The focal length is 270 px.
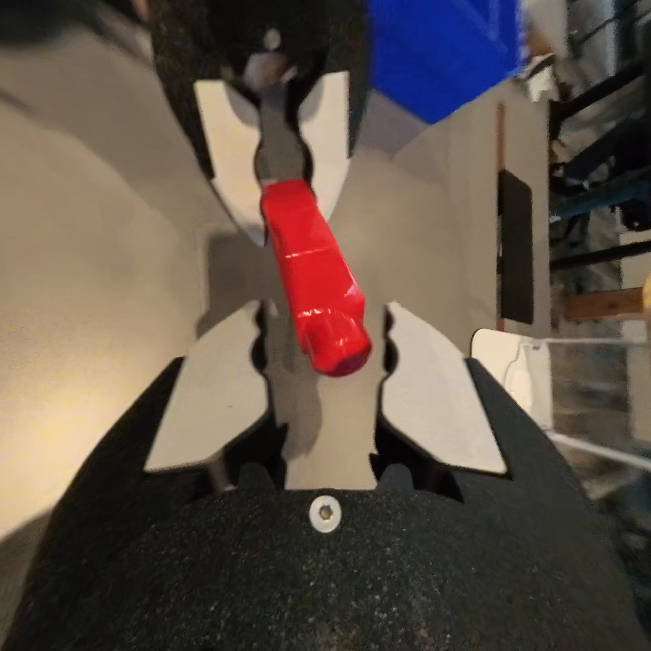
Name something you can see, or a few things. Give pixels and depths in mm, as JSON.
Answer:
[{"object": "black strip", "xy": [516, 246], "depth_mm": 463}, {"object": "blue bin", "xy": [433, 53], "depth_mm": 268}]

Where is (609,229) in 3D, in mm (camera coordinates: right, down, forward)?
(2872, -972, 2762)

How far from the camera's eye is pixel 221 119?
0.132m

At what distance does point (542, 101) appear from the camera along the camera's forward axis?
21.52 inches

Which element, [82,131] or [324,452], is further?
[324,452]

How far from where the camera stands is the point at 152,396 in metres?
0.076

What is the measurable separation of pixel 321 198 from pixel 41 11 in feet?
0.702

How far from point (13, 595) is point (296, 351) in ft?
0.713

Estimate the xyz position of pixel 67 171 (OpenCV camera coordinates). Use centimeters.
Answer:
(-16.7, -10.0, 17.7)

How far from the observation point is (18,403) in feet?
0.523

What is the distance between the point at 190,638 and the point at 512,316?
517 mm

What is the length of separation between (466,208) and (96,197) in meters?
0.426

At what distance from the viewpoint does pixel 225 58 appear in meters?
0.118

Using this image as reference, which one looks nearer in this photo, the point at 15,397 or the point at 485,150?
the point at 15,397

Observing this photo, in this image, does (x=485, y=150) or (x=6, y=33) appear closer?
(x=6, y=33)

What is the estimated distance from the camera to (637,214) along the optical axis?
1684 millimetres

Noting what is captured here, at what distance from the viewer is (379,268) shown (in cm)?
30.6

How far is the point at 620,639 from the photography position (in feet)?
0.127
